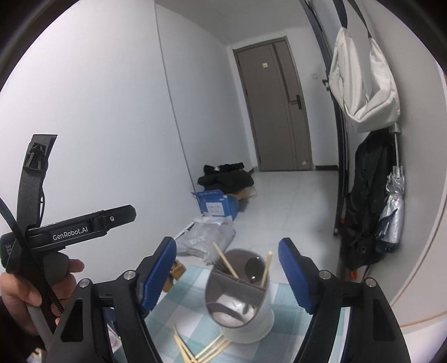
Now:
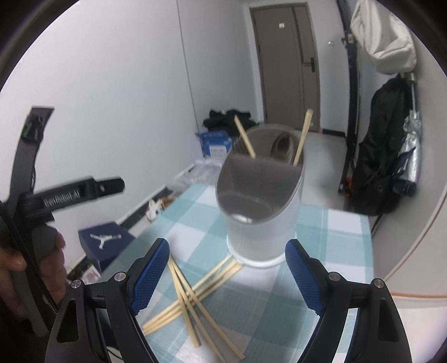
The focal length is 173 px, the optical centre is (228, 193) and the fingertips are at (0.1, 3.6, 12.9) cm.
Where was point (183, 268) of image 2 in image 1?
[187, 342]
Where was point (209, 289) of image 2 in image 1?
[208, 358]
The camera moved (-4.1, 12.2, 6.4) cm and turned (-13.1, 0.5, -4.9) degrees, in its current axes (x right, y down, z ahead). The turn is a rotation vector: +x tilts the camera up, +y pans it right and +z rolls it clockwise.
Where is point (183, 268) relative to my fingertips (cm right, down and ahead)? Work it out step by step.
Same point in image 1: (187, 342)
Lens distortion: too large to triangulate
Estimated depth: about 26.1 cm
Right of the camera: about -7.5 cm
Down from the camera: about 12.3 cm
Offset = (right, down, depth) - fingertips = (-7.5, 12.3, 26.1) - (0.1, 3.6, 12.9) = (-7.6, 8.7, 13.2) cm
Between the fingers? no
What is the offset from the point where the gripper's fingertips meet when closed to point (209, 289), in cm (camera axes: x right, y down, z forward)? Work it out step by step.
Same point in image 1: (208, 358)
Lens distortion: too large to triangulate
Estimated depth: about 22.3 cm
Right of the camera: about -2.8 cm
Down from the camera: about 14.0 cm
Offset = (right, down, depth) - fingertips = (-2.8, 14.0, 22.3) - (0.1, 3.6, 12.9) = (-2.9, 10.4, 9.4) cm
Between the fingers? no
